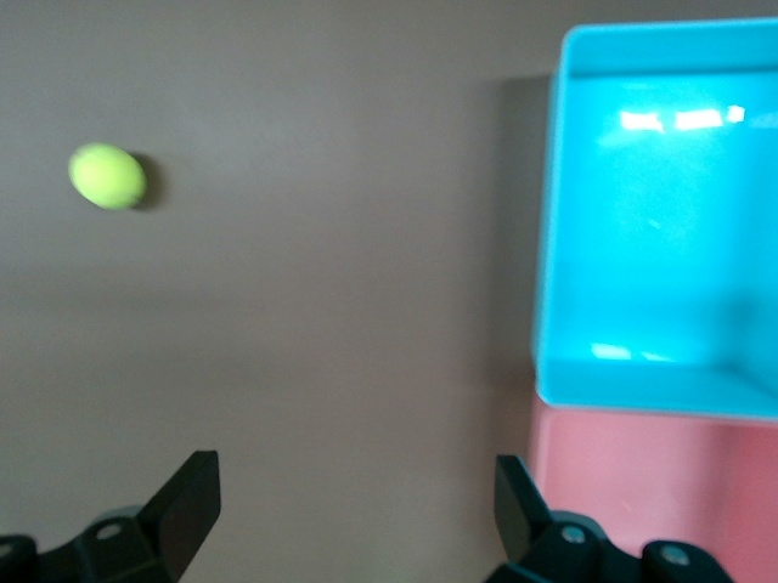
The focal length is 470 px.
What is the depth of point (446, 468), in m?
0.568
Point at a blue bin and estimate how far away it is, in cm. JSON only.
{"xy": [658, 309], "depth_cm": 49.8}
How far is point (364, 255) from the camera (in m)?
0.528
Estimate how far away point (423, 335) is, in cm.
53.8
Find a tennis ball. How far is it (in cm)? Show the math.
Position in the image: (106, 175)
Edge pixels: (107, 145), (107, 208)
Apparent size = 208 − 145 = 63 px
True size ≈ 6.7 cm
Distance from the camera = focal length × true size / apparent size = 470 × 6.7 / 63 = 50.0 cm
